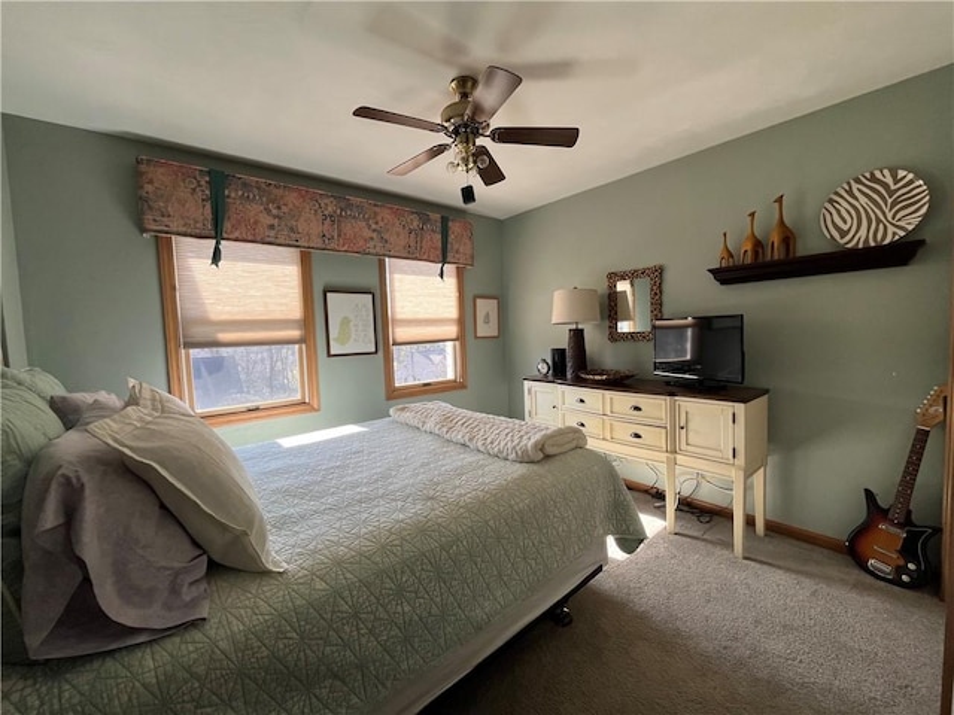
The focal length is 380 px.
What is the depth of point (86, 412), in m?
1.299
